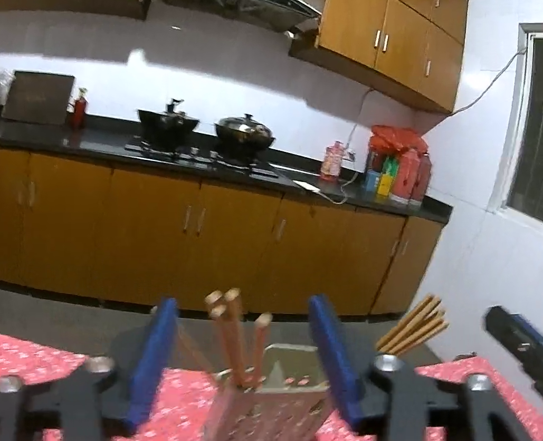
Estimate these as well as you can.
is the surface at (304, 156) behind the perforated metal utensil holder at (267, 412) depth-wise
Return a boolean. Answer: True
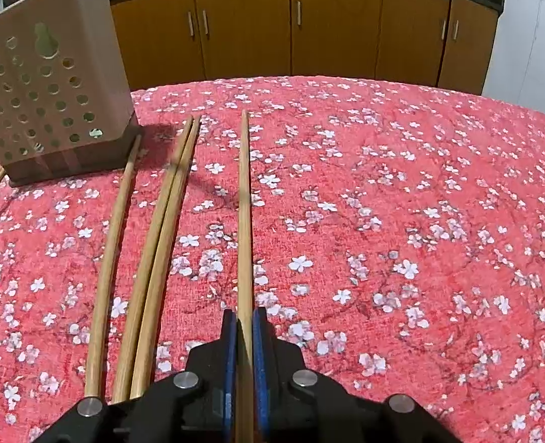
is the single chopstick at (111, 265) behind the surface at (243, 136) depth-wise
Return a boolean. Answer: False
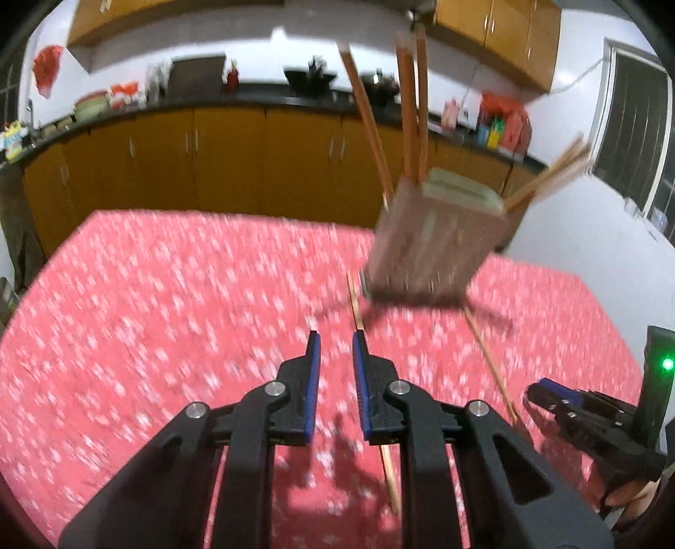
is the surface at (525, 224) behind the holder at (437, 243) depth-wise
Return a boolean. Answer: True
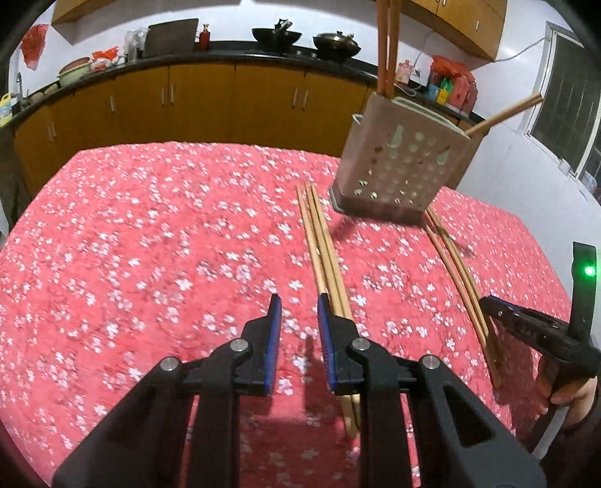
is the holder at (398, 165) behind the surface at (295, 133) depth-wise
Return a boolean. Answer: False
